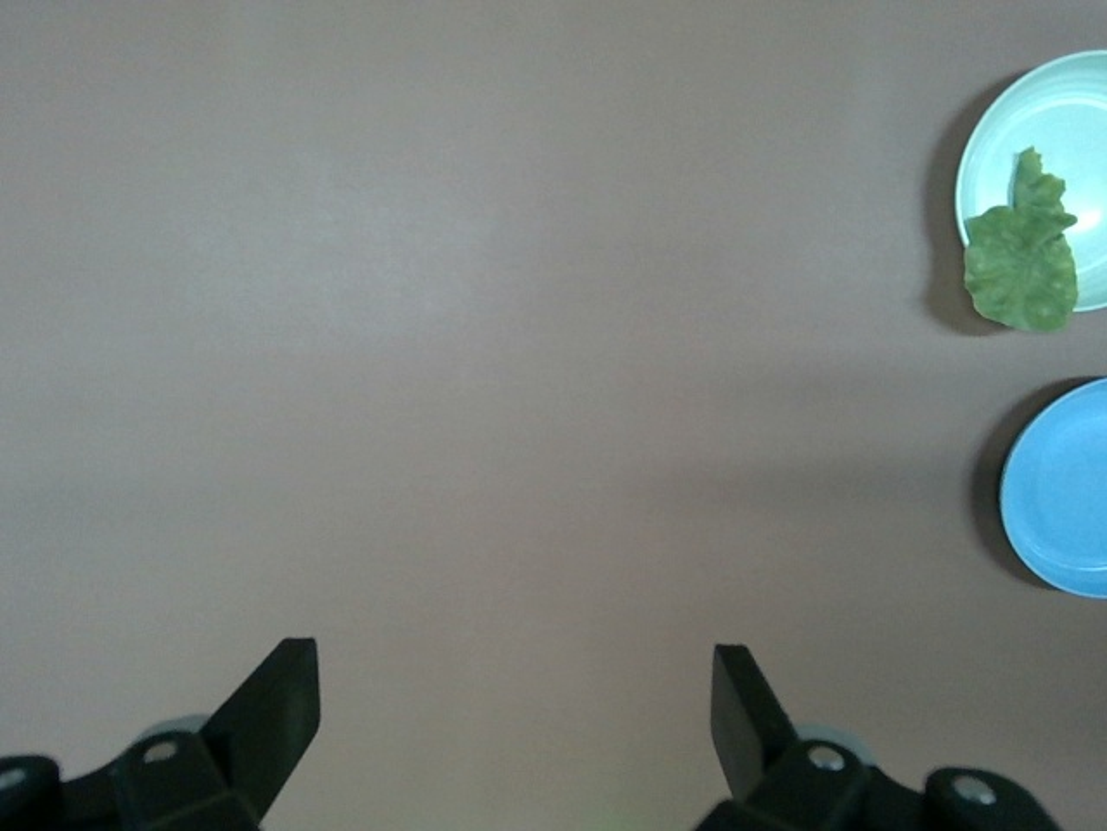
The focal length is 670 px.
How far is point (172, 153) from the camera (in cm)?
57.8
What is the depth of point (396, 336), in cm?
59.8
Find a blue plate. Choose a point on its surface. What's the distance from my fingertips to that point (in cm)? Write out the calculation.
Where the fingertips would meet: at (516, 676), depth ≈ 16.4 cm
Blue plate: at (1055, 471), depth ≈ 58.8 cm
Forward = object depth − fingertip depth = 58.8 − 16.4 = 42.4 cm
Right of the fingertips ≈ 45.0 cm
Down from the fingertips ≈ -1.9 cm
Straight-line distance = √(forward² + right² + down²) = √(42.4² + 45.0² + (-1.9)²) = 61.9 cm
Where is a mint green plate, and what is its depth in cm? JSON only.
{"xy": [1050, 111], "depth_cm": 54.0}
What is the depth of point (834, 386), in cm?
59.0
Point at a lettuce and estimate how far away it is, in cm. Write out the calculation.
Pixel: (1021, 267)
Edge pixels: (1020, 154), (1020, 328)
Span in the image = 328 − 154 = 174 px
True span ≈ 14.4 cm
Distance = focal length × true span ÷ span in the image = 670 × 14.4 ÷ 174 = 55.4 cm
